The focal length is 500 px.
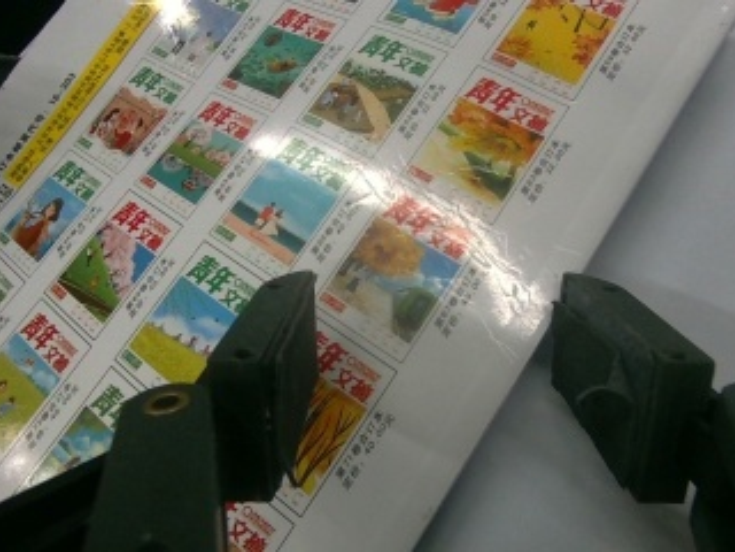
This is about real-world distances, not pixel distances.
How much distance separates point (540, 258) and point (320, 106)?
6.7 cm

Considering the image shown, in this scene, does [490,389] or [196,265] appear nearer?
[490,389]

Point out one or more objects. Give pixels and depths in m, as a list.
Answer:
- cover (285, 173): 0.118 m

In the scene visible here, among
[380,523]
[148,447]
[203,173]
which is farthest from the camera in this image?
[203,173]

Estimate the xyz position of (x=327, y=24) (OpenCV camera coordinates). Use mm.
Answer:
(-11, -70, 140)

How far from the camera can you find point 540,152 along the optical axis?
97 millimetres

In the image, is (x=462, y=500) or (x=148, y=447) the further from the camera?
(x=462, y=500)

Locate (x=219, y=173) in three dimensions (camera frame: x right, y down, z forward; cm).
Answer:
(-3.7, -2.6, 12.8)

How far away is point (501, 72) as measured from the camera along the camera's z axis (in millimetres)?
105

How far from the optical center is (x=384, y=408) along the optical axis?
0.296ft

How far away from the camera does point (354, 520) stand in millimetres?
85

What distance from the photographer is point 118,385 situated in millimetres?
117

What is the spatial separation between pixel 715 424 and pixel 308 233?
0.079m

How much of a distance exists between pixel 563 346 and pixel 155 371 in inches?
3.38

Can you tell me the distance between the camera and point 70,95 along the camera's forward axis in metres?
0.165

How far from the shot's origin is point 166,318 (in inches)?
4.56

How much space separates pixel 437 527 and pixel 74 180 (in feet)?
0.449

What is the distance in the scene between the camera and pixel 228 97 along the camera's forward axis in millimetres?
139
